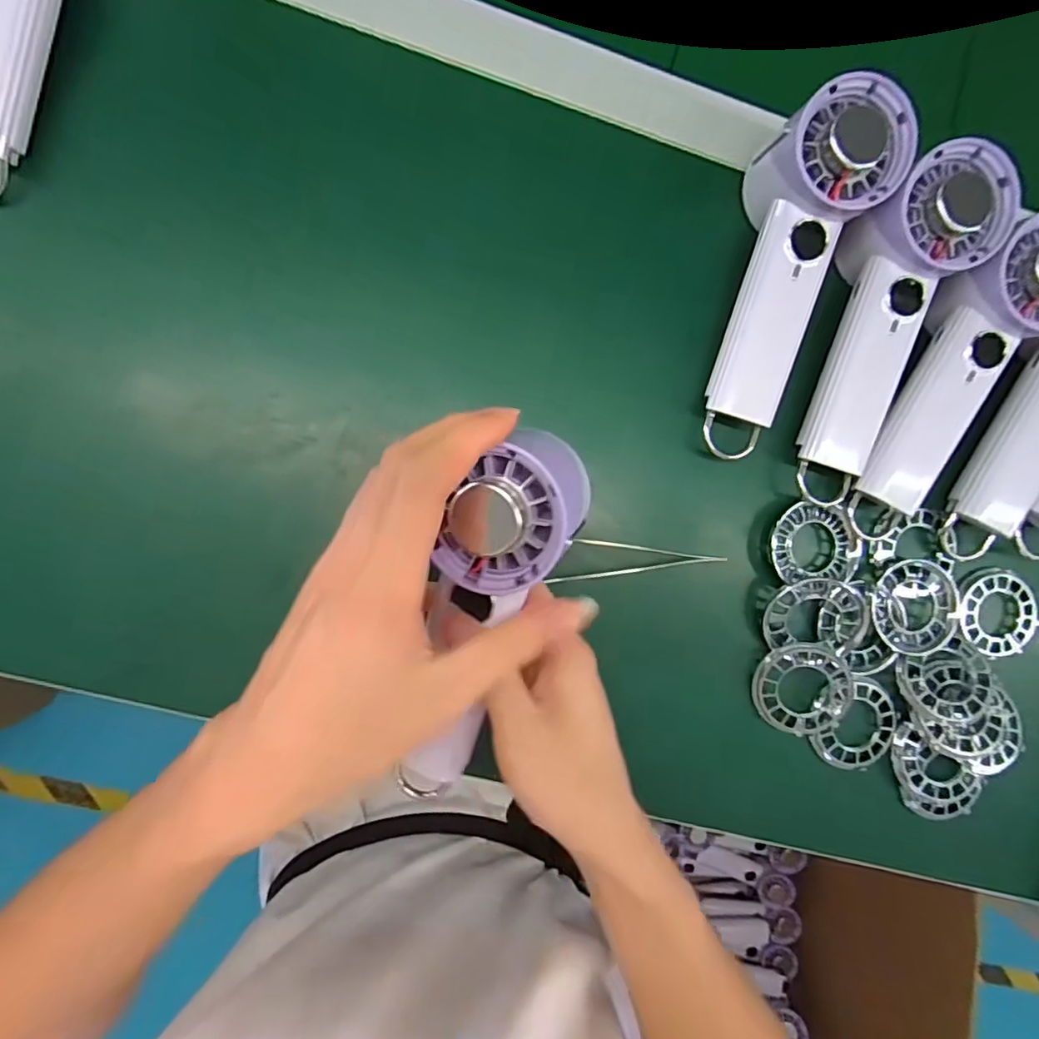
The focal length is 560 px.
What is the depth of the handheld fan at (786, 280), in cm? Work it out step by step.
Endpoints: (896, 84), (703, 442)
Physical span ≈ 23.3 cm
Span in the image = √((896 - 703)² + (442 - 84)²) = 407 px
Distance = focal length · physical span / span in the image = 560 · 23.3 / 407 = 32.1 cm
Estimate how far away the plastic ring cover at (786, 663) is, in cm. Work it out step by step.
Endpoints: (750, 690), (854, 690)
Physical span ≈ 6.4 cm
Span in the image = 854 - 750 = 104 px
Distance = focal length · physical span / span in the image = 560 · 6.4 / 104 = 34.5 cm
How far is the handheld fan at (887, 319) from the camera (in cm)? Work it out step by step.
Endpoints: (998, 145), (801, 463)
Physical span ≈ 21.7 cm
Span in the image = √((998 - 801)² + (463 - 145)²) = 374 px
Distance = focal length · physical span / span in the image = 560 · 21.7 / 374 = 32.5 cm
